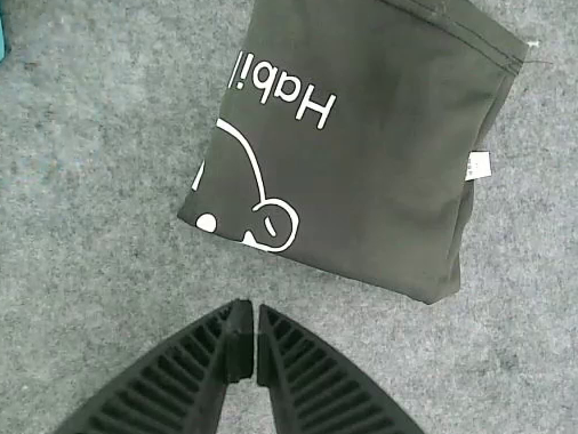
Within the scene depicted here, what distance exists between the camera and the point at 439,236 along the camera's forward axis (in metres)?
0.28

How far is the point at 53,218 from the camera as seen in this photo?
0.860ft

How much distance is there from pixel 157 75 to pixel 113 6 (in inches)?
1.54

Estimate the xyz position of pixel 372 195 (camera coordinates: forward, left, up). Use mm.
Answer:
(278, -45, 11)

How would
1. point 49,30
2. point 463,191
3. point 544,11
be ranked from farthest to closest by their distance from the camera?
point 544,11
point 463,191
point 49,30

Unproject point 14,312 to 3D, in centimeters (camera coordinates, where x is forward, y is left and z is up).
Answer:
(26.0, 13.9, -4.8)

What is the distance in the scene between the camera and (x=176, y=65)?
10.71 inches

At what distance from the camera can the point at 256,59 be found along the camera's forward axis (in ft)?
0.84

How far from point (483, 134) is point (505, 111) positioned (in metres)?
0.04

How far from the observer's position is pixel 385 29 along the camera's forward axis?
271 millimetres

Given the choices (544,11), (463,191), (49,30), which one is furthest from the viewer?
(544,11)

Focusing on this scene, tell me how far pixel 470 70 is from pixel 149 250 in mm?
198

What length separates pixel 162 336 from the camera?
27.6 cm

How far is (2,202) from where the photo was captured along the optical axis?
0.26 m

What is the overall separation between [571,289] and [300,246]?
18.9cm

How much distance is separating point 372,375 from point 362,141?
0.454ft

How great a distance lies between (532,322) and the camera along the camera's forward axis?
32.8 cm

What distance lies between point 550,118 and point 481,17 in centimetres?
8.7

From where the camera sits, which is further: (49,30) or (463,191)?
(463,191)

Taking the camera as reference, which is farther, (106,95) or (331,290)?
(331,290)

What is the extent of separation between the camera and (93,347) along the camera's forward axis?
0.27 metres

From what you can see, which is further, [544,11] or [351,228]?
[544,11]

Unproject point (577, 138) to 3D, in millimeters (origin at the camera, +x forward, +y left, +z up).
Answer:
(329, -182, 49)
